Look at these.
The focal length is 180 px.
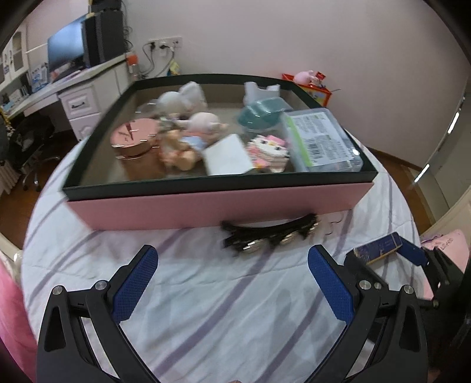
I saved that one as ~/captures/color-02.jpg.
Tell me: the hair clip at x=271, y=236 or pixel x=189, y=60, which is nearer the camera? hair clip at x=271, y=236
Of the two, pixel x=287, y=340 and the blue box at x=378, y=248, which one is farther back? blue box at x=378, y=248
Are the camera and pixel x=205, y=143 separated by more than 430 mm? no
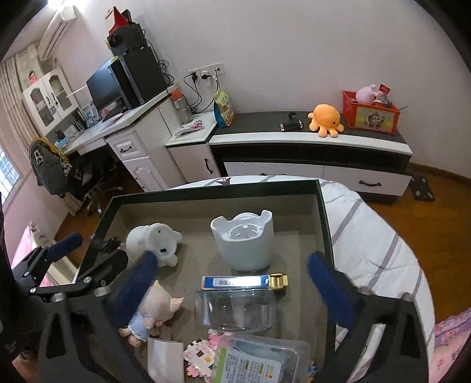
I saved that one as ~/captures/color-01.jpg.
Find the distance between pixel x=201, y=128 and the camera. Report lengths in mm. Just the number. 1047
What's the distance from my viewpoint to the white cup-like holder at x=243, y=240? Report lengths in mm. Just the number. 145
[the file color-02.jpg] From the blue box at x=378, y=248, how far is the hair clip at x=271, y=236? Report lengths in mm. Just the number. 113
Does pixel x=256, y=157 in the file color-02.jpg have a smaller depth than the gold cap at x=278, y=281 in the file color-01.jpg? no
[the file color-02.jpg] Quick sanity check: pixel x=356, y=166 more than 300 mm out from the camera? no
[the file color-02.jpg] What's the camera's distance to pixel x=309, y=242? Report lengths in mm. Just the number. 149
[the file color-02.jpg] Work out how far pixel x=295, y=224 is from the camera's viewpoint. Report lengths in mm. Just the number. 150
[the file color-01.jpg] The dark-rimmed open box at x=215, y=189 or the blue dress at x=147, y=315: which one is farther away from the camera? dark-rimmed open box
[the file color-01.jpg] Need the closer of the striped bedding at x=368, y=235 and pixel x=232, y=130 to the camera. striped bedding at x=368, y=235
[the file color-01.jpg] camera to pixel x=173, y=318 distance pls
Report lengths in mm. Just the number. 157
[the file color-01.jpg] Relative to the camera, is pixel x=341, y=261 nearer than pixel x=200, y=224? yes
